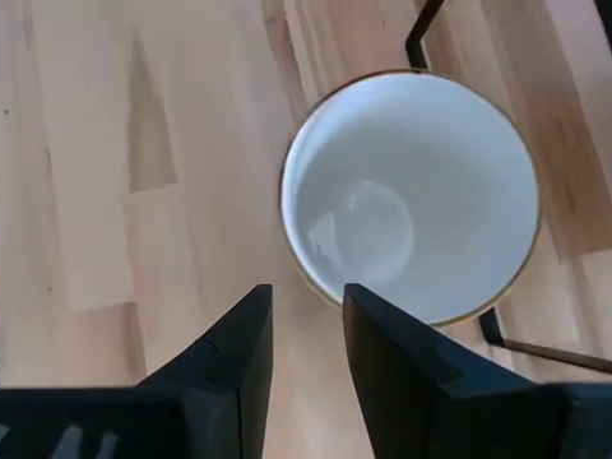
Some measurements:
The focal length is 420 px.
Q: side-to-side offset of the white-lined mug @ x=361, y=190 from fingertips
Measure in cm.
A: 4.4 centimeters right, approximately.
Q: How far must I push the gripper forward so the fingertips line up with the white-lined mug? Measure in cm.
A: Around 16.0 centimeters to go.
